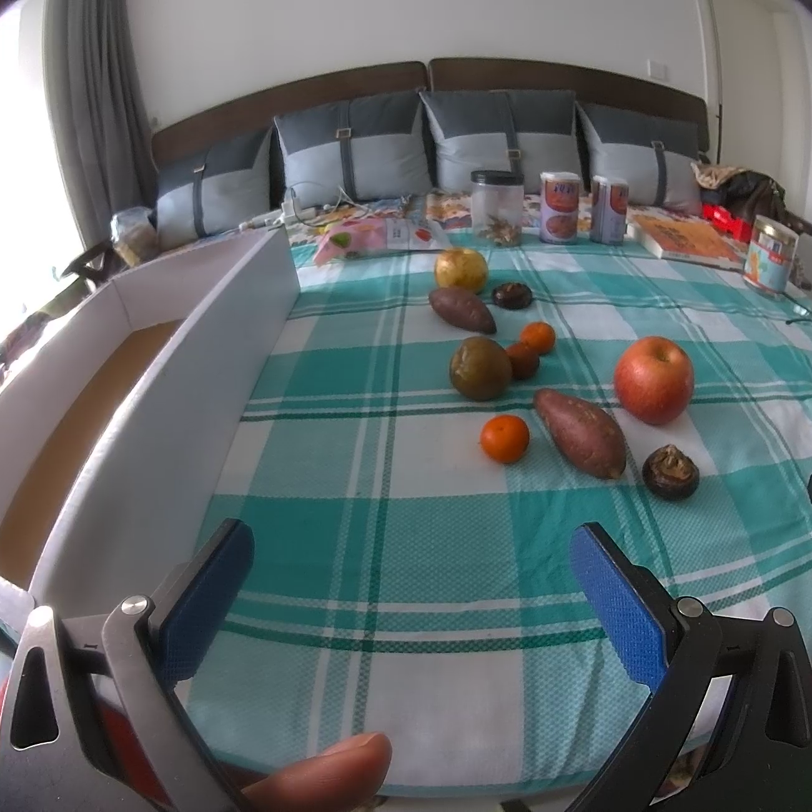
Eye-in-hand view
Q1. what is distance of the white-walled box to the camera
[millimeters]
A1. About 238 millimeters.

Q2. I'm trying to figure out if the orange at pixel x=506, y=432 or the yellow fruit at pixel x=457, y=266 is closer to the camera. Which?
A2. The orange.

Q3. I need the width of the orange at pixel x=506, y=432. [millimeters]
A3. About 32 millimeters.

